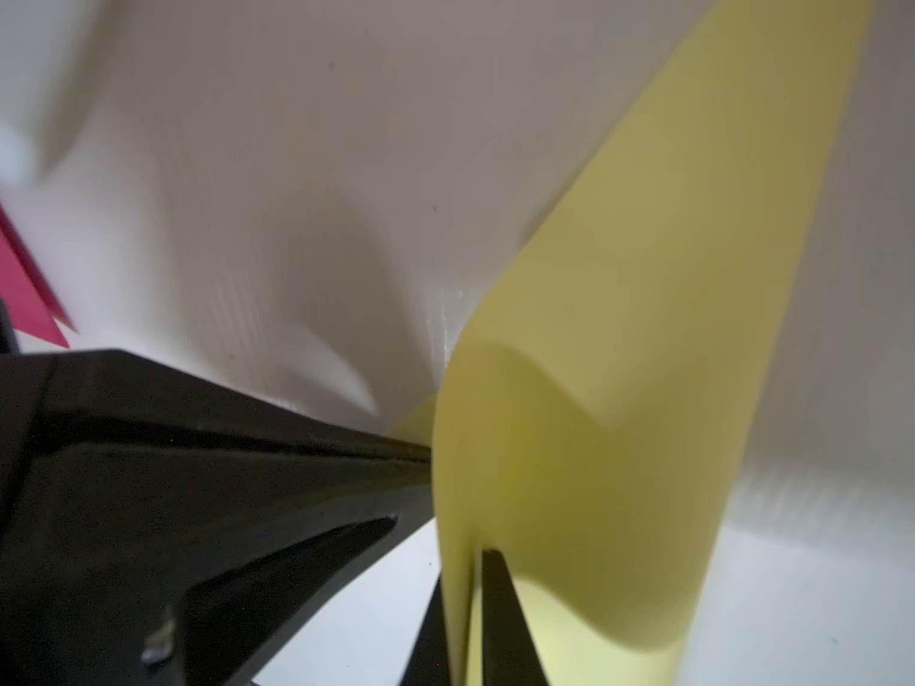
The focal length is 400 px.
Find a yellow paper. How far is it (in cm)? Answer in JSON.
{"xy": [604, 378], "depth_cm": 8.7}
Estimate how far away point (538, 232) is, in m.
0.08
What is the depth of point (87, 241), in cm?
12.2
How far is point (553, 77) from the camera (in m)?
0.07
